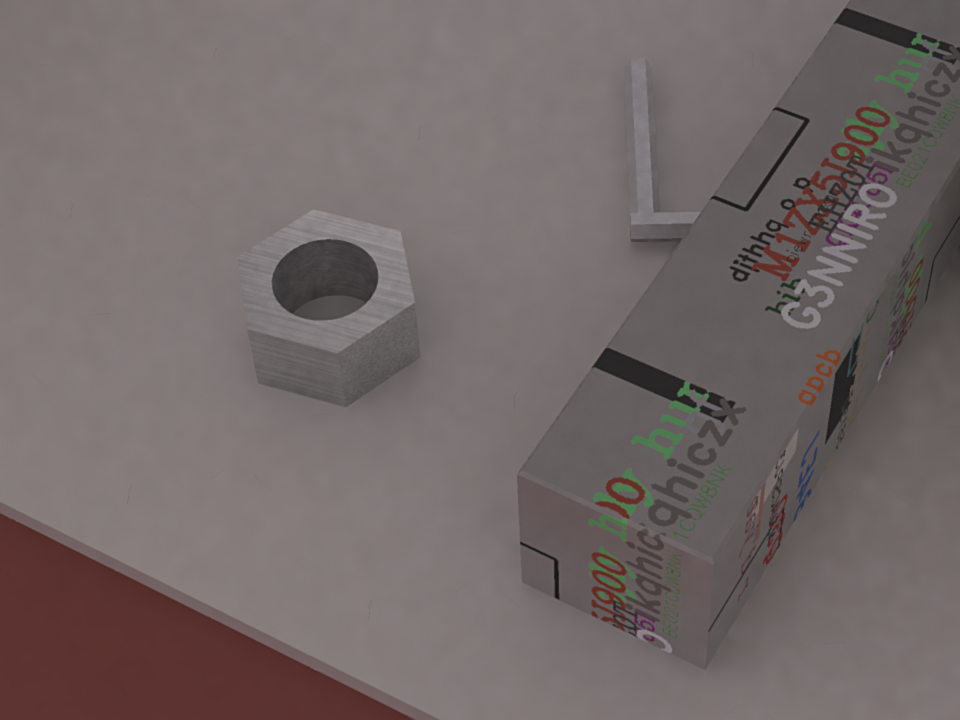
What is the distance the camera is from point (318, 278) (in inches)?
19.89

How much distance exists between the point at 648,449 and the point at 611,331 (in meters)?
0.08

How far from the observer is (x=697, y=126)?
1.775ft

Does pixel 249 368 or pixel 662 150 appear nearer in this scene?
pixel 249 368

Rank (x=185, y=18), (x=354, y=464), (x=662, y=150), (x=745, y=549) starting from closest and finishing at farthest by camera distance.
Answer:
(x=745, y=549) < (x=354, y=464) < (x=662, y=150) < (x=185, y=18)

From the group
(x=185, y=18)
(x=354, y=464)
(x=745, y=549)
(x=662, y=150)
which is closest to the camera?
(x=745, y=549)

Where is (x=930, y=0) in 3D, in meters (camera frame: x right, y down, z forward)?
(0.107, -0.086, 0.505)

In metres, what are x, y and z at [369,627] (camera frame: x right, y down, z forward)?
(-0.024, 0.057, 0.453)

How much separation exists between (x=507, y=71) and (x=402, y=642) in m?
0.17

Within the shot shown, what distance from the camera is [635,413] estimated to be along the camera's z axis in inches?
17.04

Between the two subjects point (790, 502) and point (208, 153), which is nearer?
point (790, 502)

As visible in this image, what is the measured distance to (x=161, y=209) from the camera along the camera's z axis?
531mm

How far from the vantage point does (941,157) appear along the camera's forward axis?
1.554ft

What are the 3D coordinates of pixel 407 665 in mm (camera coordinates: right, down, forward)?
(-15, 64, 447)

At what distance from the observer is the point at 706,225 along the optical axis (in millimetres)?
464

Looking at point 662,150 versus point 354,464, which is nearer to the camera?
point 354,464

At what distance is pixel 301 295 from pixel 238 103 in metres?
0.07

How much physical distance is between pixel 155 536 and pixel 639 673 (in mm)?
112

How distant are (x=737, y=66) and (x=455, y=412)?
133 millimetres

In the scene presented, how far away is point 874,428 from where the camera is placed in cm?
48.0

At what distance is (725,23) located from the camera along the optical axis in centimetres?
56.4

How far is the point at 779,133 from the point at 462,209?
87mm

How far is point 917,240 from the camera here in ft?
1.52
